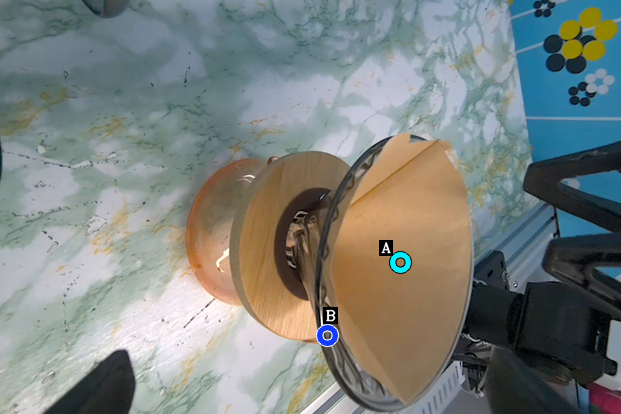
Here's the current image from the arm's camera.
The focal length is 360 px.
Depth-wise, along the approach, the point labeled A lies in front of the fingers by 90 mm.
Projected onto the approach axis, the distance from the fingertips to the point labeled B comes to 27 mm.
